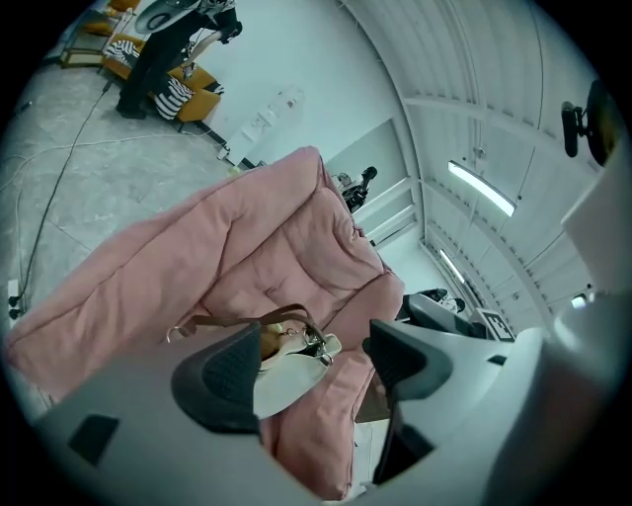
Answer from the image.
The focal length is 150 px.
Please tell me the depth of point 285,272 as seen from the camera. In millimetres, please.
Roughly 418 mm.
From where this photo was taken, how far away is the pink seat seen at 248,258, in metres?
I'd estimate 0.366 m.
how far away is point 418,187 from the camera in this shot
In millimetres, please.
3112 mm.
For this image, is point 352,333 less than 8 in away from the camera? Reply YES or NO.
NO
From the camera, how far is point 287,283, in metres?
Around 0.424 m.
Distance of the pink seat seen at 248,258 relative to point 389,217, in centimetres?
Looks like 422.5 cm.
